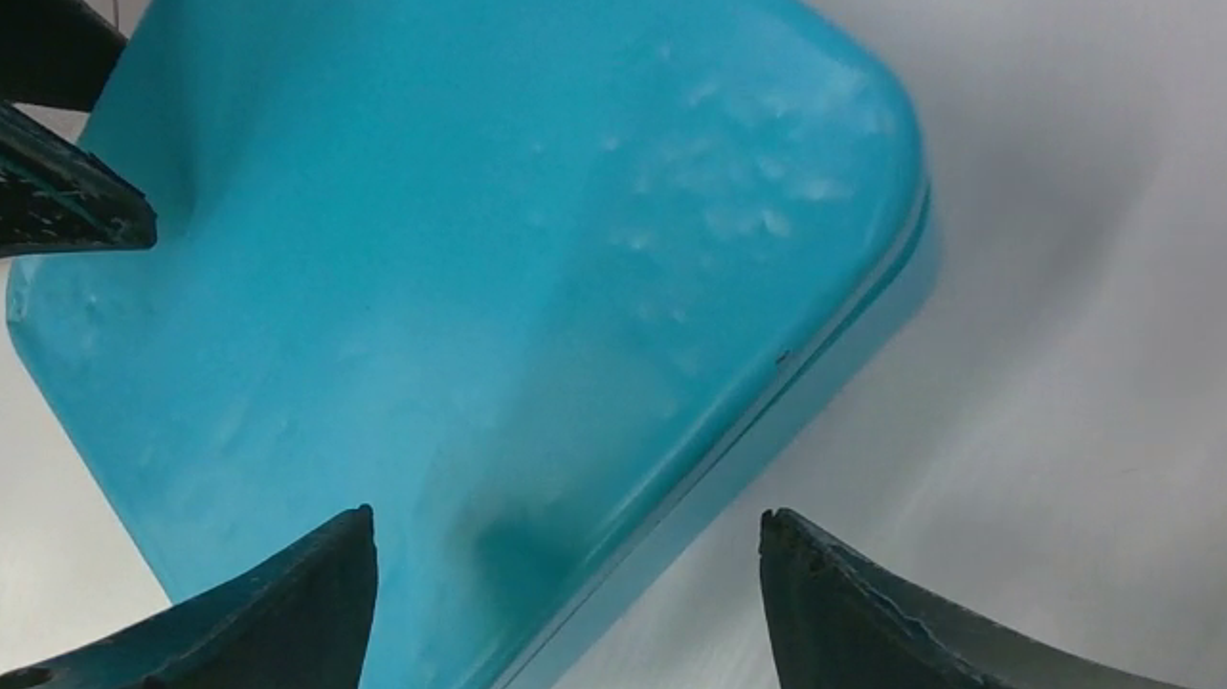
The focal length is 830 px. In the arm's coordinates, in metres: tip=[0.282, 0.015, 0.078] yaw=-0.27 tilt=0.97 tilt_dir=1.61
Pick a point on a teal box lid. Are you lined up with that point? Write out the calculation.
Teal box lid: at (535, 190)
Where the gripper would land if lowered vertically: (567, 524)
Gap right in the picture ≈ -0.008 m
Gap up in the picture ≈ 0.063 m
Picture right, in the arm's axes = (cos(yaw), sin(yaw)) = (cos(-0.27), sin(-0.27)) = (0.964, -0.267)
Picture up, in the arm's axes = (-sin(yaw), cos(yaw)) = (0.267, 0.964)
Move = gap right × picture right + gap up × picture up = -0.008 × (0.964, -0.267) + 0.063 × (0.267, 0.964) = (0.009, 0.063) m
Target = tip + move = (0.282, 0.015) + (0.009, 0.063) = (0.291, 0.078) m
Length of the move = √(0.009² + 0.063²) = 0.064 m
Lined up (within 0.02 m)? 0.064 ≥ 0.02, so no
